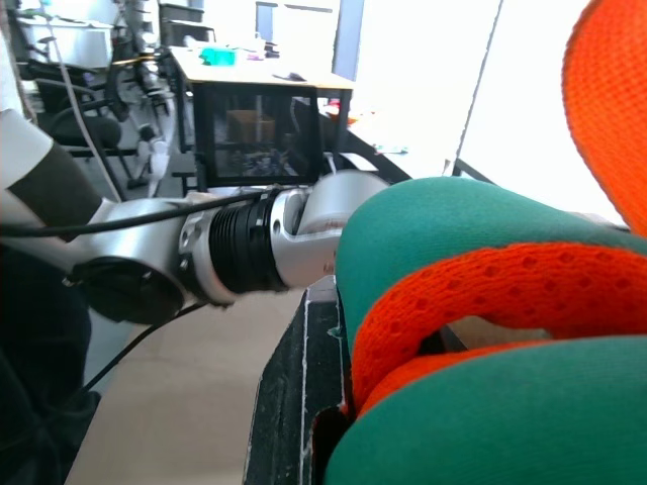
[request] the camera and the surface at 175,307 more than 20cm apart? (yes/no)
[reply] Yes.
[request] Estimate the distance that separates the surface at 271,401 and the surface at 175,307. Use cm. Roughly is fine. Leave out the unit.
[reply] 21
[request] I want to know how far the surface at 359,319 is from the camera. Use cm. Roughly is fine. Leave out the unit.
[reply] 6
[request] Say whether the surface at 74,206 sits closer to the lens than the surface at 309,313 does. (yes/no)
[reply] No.
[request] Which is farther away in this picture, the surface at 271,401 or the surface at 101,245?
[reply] surface at 101,245
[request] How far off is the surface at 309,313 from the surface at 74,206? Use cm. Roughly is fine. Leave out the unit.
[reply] 23
